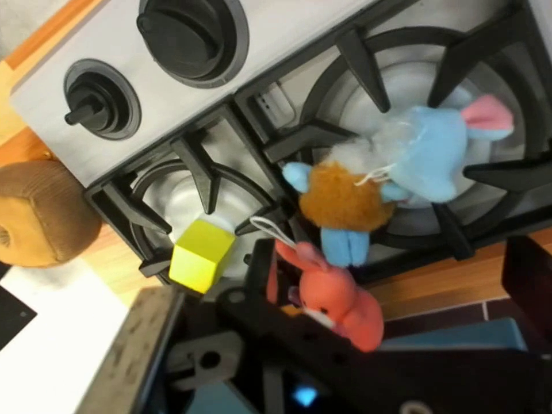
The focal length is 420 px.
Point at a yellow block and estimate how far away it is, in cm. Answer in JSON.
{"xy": [202, 253], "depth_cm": 24.7}
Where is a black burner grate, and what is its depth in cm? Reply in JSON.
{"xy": [444, 224], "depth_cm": 21.2}
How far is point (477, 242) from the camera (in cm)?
21.8
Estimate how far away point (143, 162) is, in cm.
25.3
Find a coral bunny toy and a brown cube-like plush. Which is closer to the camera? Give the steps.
Coral bunny toy: at (332, 290), depth ≈ 22.9 cm
Brown cube-like plush: at (36, 213), depth ≈ 26.2 cm
Depths: 22.9 < 26.2
Answer: coral bunny toy
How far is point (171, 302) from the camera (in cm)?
10.9
